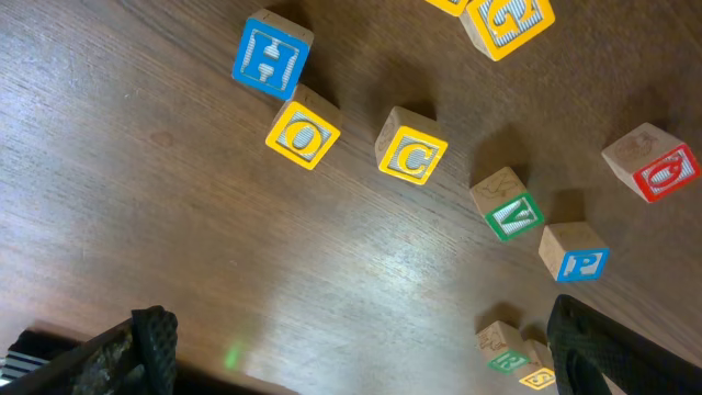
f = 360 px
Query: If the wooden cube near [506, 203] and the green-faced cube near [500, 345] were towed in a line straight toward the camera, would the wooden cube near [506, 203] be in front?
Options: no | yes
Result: yes
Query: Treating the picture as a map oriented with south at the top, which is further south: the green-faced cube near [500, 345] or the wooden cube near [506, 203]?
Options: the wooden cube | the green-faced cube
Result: the wooden cube
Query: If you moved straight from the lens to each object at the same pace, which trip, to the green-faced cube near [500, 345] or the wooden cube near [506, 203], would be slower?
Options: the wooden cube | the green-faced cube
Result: the green-faced cube
